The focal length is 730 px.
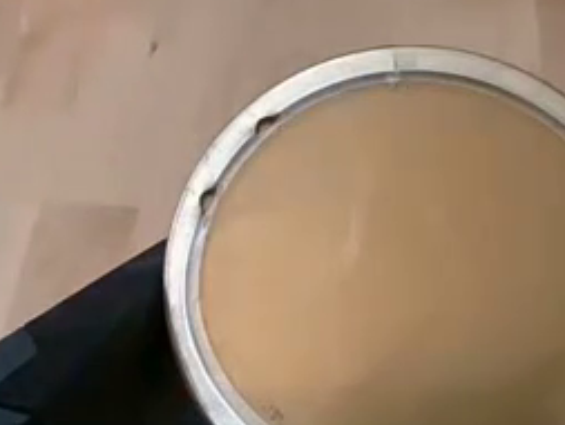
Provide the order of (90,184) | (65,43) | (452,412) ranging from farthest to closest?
(65,43), (90,184), (452,412)

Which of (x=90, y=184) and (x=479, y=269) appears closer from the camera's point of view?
(x=479, y=269)

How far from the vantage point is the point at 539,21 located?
14.21 inches

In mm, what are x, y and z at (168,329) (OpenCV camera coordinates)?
(-13, 14, 89)

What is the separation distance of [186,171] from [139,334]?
10.79 inches

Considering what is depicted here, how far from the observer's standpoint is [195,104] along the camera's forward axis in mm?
367

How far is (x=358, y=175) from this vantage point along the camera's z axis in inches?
3.58

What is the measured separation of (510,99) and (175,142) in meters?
0.283

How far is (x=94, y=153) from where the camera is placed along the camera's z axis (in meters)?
0.363

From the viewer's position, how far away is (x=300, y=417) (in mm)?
83

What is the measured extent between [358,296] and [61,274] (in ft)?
0.901

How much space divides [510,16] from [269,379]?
0.327 metres

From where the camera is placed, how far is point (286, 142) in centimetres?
9.3

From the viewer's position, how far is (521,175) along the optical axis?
0.285ft

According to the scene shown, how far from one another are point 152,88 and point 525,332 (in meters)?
0.317

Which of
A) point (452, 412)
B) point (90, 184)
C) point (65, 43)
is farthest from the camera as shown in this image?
point (65, 43)

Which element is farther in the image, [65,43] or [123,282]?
[65,43]

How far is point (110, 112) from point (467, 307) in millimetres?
314

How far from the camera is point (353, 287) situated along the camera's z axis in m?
0.088

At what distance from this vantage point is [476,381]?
8.2 centimetres

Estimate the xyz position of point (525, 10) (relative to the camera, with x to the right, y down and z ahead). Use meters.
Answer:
(0.127, -0.106, 0.365)

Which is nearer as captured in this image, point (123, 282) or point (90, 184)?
point (123, 282)

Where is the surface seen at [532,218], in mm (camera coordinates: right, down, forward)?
(30, 1, 86)
